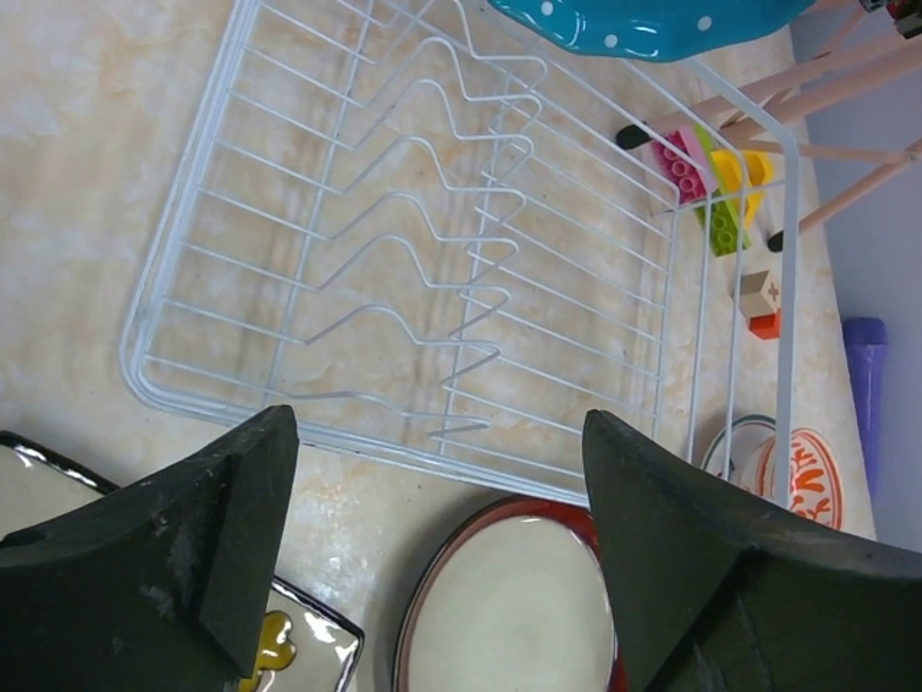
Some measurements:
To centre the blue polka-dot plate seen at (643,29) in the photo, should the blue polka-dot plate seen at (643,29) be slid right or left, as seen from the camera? Left.
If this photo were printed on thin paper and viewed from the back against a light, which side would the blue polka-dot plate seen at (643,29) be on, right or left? Left.
